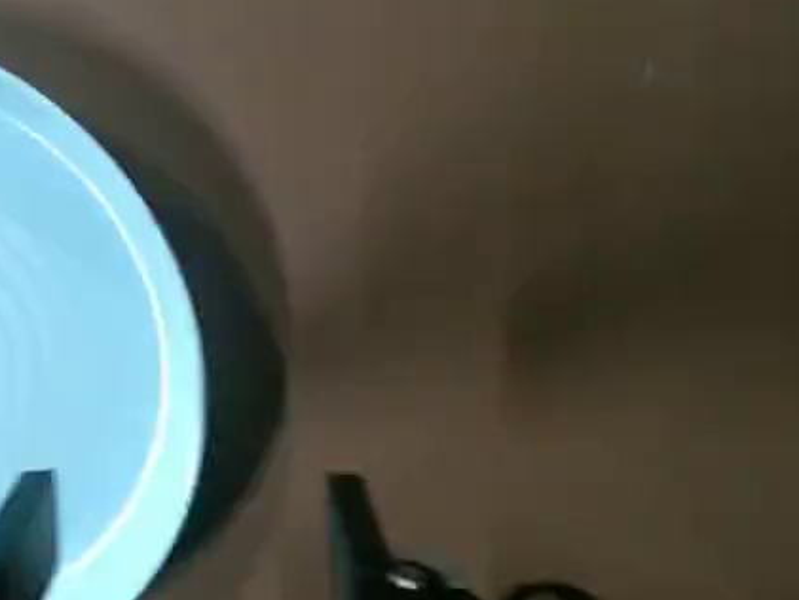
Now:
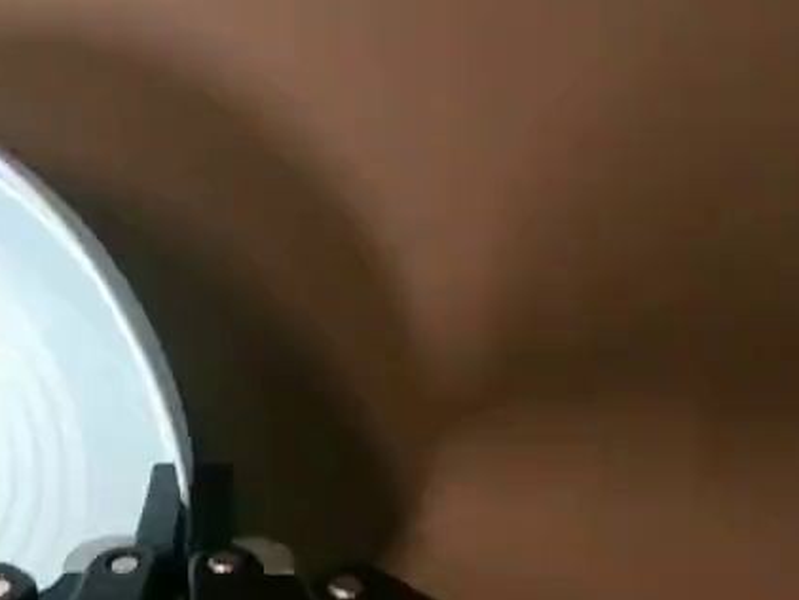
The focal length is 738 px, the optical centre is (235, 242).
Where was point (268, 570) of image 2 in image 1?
on the gripper
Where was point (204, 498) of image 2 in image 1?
on the gripper
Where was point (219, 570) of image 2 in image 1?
on the gripper
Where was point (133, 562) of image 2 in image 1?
on the gripper
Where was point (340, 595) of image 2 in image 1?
on the gripper
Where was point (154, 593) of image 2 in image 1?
on the gripper
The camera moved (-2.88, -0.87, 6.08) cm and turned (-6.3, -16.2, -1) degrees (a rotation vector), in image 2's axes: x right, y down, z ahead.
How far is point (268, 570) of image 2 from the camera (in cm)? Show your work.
Same point in image 1: it moves with the camera, so can't triangulate
Depth by eye ≈ 10.9 cm
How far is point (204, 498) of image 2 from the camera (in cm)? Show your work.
Same point in image 1: it moves with the camera, so can't triangulate
Depth by eye ≈ 13.2 cm
